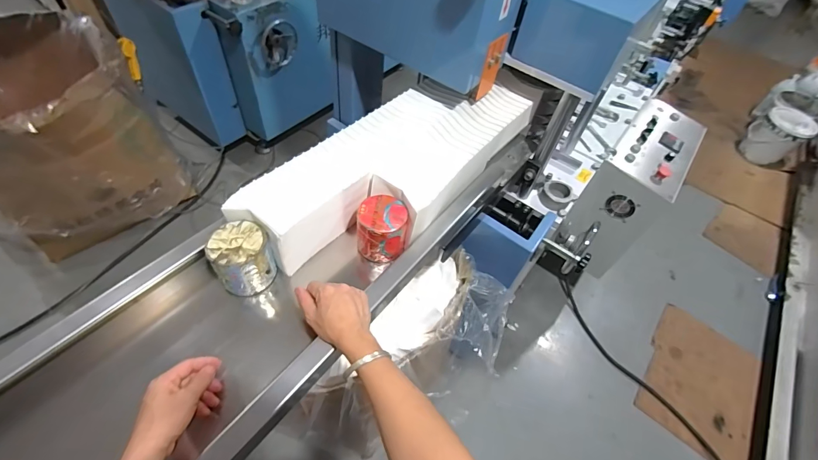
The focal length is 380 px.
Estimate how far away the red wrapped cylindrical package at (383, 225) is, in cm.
65.6
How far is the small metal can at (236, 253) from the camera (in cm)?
59.0
